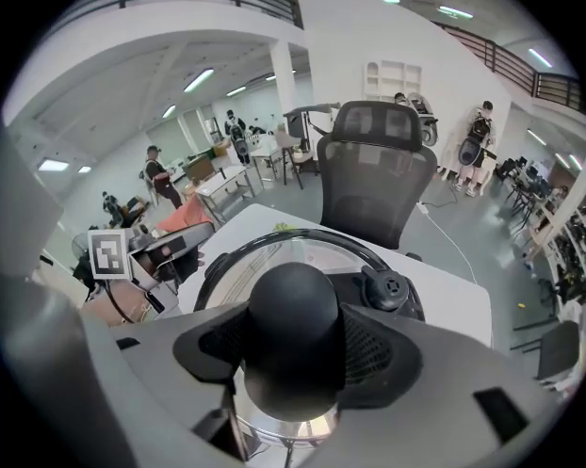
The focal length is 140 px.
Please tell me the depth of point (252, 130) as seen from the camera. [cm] About 472.9 centimeters
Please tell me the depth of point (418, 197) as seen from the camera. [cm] About 48.3 centimeters
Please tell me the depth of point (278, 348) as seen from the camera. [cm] About 8.3 centimeters
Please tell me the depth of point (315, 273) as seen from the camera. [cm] About 10.4 centimeters
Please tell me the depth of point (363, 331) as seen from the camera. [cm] About 7.1 centimeters
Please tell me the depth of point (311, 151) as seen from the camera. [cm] About 196.7 centimeters
